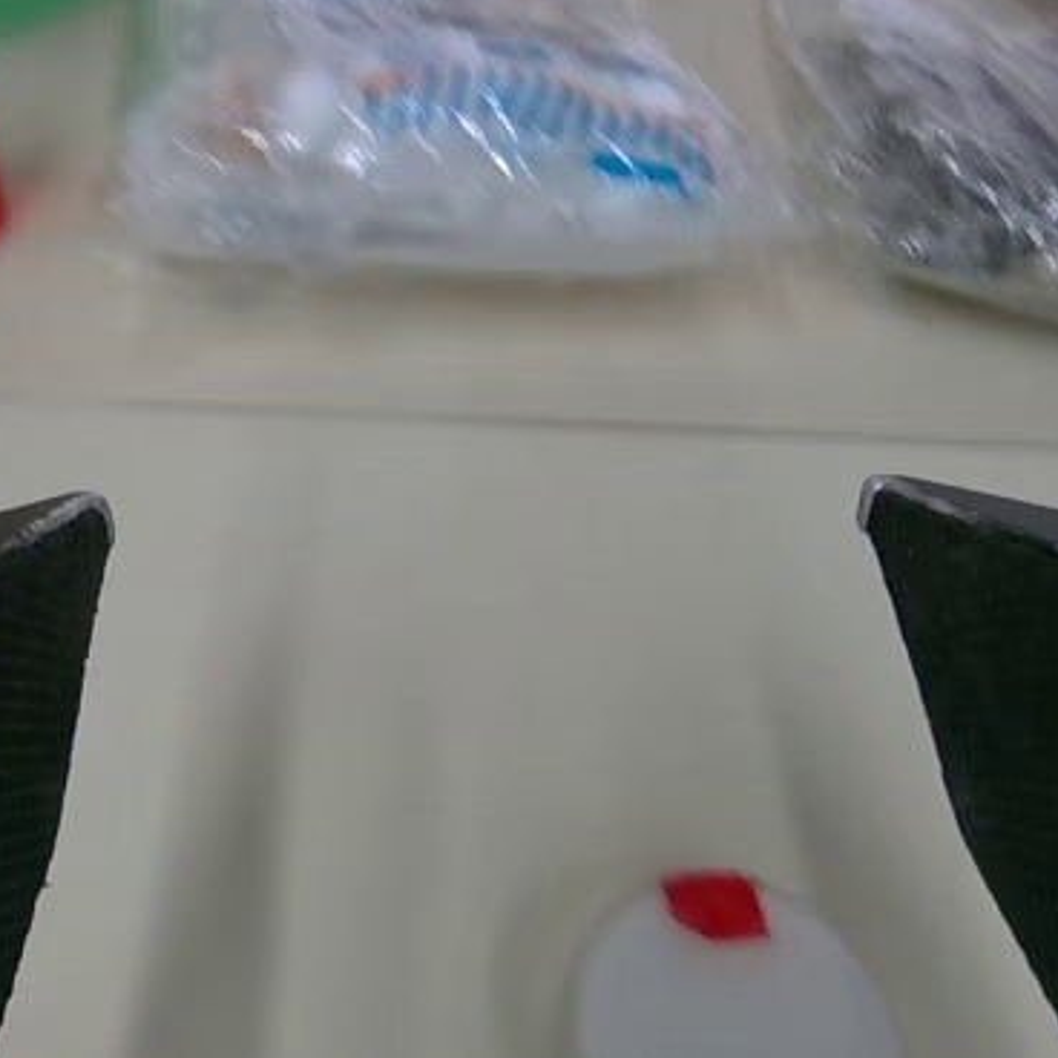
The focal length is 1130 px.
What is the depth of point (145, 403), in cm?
20.4
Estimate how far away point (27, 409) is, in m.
0.202
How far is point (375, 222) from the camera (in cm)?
19.7
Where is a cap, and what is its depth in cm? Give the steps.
Pixel: (740, 1022)
Endpoints: (567, 1003), (886, 1003)
Size in the image = 886 - 567 = 319 px
Real size ≈ 3.5 cm
Distance = focal length · real size / size in the image = 1130 · 3.5 / 319 = 12.4 cm
